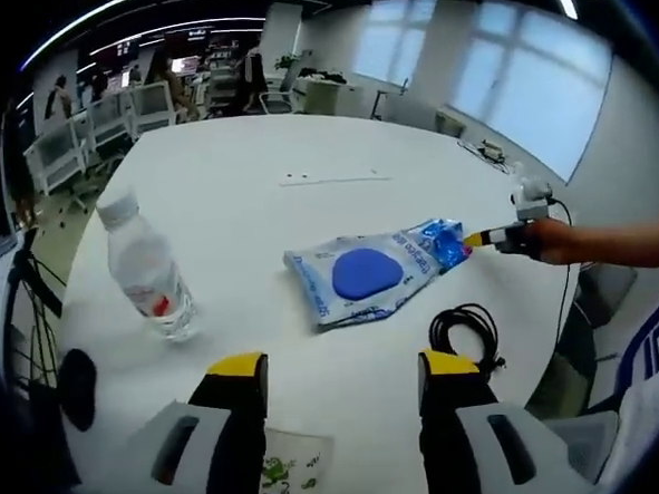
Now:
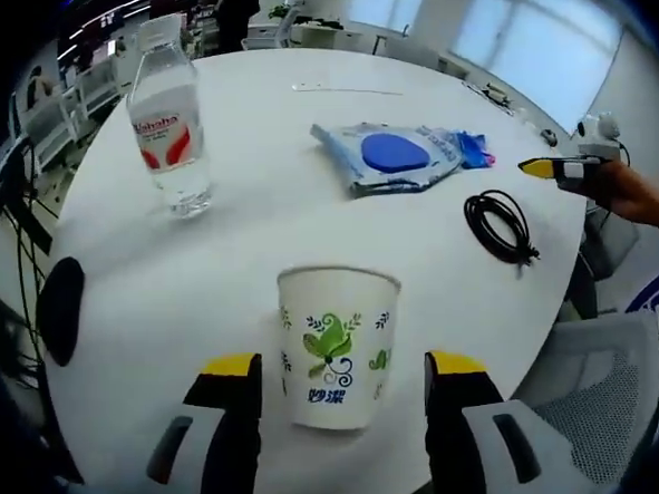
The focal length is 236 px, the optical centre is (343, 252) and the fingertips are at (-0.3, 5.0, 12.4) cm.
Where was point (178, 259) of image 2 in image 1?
[172, 376]
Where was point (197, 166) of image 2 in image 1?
[179, 314]
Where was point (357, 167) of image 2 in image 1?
[324, 300]
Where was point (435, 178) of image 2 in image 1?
[403, 300]
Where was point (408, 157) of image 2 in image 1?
[379, 278]
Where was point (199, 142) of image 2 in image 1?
[176, 298]
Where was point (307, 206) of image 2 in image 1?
[276, 342]
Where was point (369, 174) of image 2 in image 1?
[335, 307]
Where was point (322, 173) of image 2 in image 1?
[293, 302]
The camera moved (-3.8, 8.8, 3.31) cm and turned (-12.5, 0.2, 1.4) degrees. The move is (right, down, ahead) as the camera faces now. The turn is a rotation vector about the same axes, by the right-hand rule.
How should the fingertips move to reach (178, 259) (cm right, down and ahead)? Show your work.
Match in image 1: (172, 376)
Lens distortion: too large to triangulate
Depth ≈ 15.8 cm
Right of the camera ≈ -13.4 cm
Down from the camera ≈ 0.5 cm
Offset = (right, down, depth) − fingertips = (-13.4, 0.5, 15.8) − (-0.3, 5.0, 12.4) = (-13.1, -4.5, 3.4) cm
Between the fingers? no
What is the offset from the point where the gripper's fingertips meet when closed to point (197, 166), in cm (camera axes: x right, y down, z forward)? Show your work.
Match in image 1: (179, 314)
Lens distortion: too large to triangulate
Depth ≈ 14.8 cm
Right of the camera ≈ -11.3 cm
Down from the camera ≈ -6.6 cm
Offset = (right, down, depth) − fingertips = (-11.3, -6.6, 14.8) − (-0.3, 5.0, 12.4) = (-11.0, -11.6, 2.4) cm
Between the fingers? no
